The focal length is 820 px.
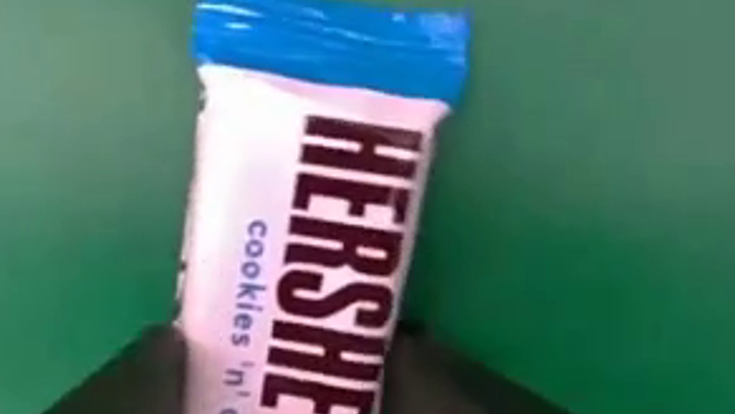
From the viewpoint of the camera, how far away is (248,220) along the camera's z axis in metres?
0.092

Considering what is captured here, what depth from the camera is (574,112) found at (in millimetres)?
97

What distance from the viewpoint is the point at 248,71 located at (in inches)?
3.65

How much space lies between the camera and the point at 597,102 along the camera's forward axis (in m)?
0.097

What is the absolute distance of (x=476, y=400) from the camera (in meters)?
0.084

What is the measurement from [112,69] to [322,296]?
3.8 centimetres

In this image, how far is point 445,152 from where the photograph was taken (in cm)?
9.8

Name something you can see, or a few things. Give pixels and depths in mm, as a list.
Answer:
- blue-and-white bar (296,357): 94 mm

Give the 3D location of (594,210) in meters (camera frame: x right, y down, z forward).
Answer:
(0.025, 0.000, 0.098)

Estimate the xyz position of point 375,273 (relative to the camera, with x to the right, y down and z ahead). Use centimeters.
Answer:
(0.0, 0.8, 9.3)

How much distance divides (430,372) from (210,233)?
2.9 cm

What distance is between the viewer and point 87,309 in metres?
0.099

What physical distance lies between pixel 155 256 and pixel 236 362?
1.7cm

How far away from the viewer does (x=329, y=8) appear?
0.311 ft

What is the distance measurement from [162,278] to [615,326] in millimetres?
53
